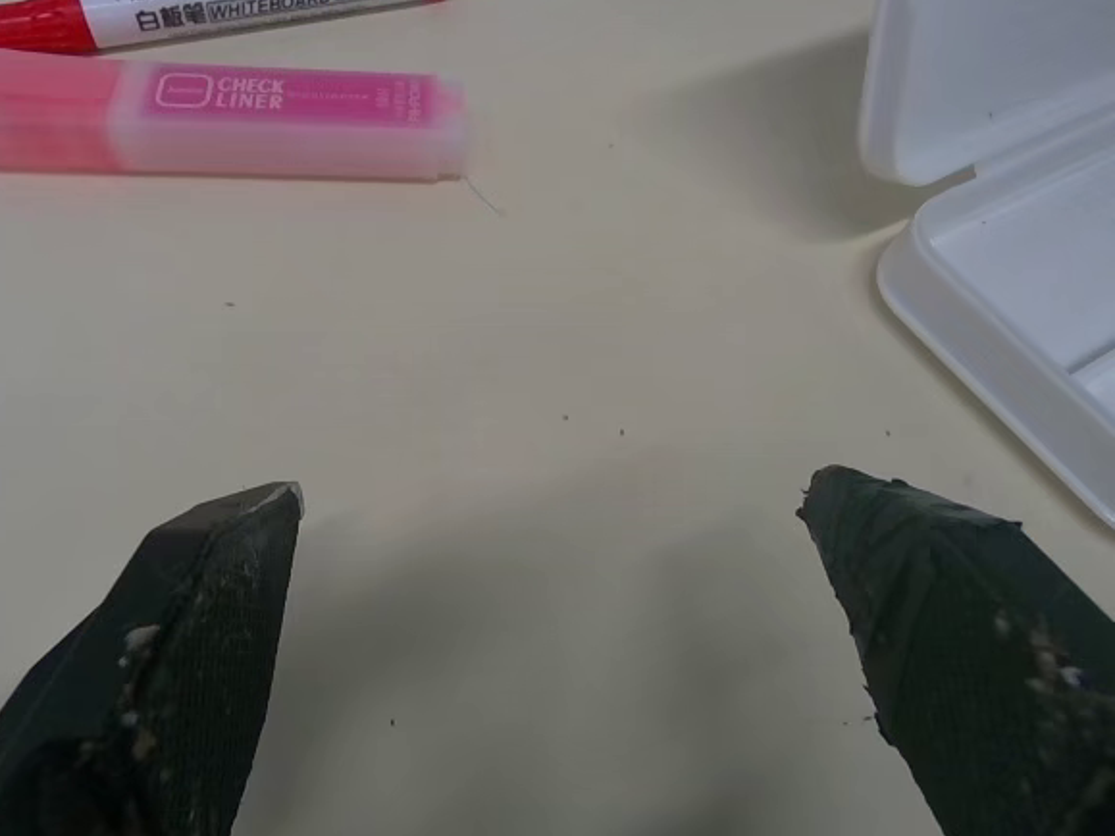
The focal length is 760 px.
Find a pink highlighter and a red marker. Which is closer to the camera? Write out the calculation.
Pink highlighter: pixel (25, 110), depth ≈ 15.2 cm
Red marker: pixel (77, 22), depth ≈ 17.4 cm
Compare the depths: 15.2 < 17.4
Answer: pink highlighter
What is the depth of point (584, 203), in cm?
17.0
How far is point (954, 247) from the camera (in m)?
0.173
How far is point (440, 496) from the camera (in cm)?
13.1
